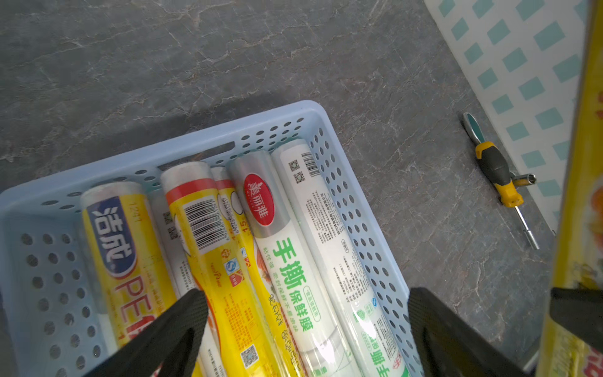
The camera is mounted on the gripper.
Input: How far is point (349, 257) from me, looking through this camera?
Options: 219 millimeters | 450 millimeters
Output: 219 millimeters
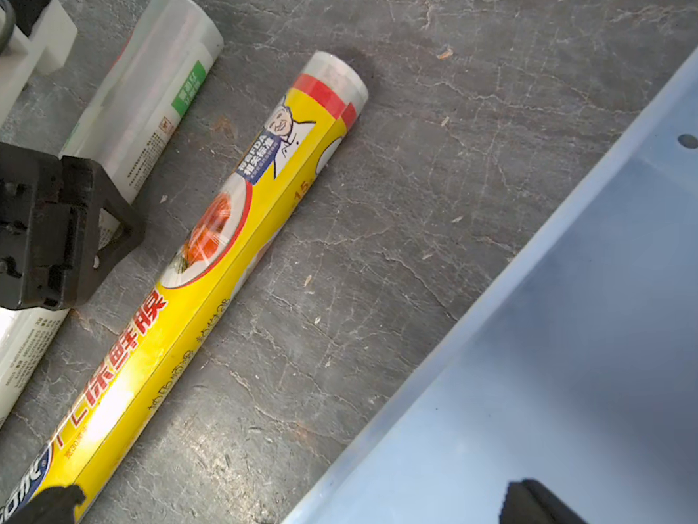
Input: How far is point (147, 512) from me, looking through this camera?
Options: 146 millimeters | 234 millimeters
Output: 234 millimeters
